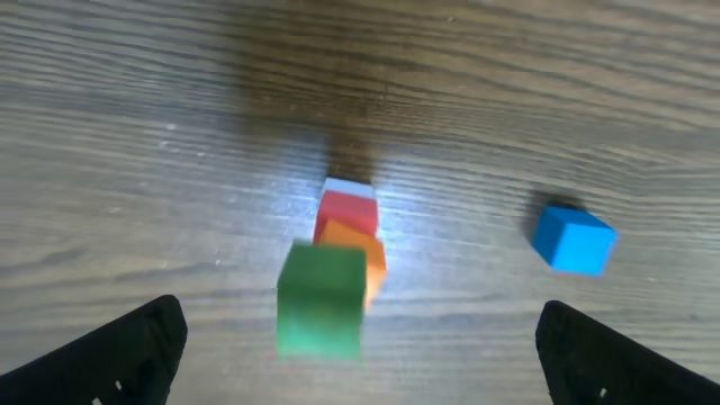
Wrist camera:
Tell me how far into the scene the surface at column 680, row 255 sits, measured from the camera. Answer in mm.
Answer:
214 millimetres
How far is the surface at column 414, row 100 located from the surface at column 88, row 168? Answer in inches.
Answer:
7.1 inches
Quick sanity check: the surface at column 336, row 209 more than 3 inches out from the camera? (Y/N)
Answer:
Y
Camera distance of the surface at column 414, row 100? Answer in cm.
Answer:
18.7 centimetres
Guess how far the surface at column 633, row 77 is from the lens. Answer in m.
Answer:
0.182 metres
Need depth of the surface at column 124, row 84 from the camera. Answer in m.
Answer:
0.187 metres
